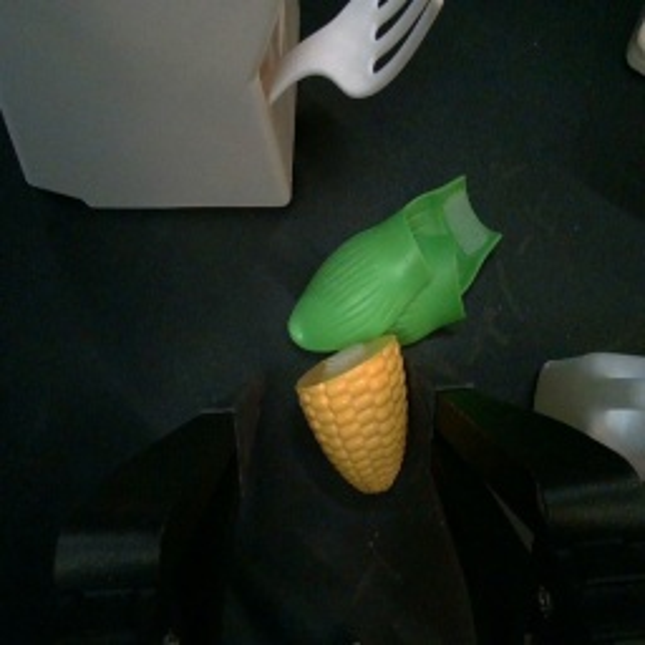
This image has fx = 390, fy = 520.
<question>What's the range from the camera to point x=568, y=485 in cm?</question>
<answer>7.3 cm</answer>
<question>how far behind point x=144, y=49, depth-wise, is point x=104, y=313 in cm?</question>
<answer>7.4 cm</answer>
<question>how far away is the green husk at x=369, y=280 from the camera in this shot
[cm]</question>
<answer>14.7 cm</answer>
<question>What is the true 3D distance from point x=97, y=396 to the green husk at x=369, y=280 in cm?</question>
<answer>12.0 cm</answer>
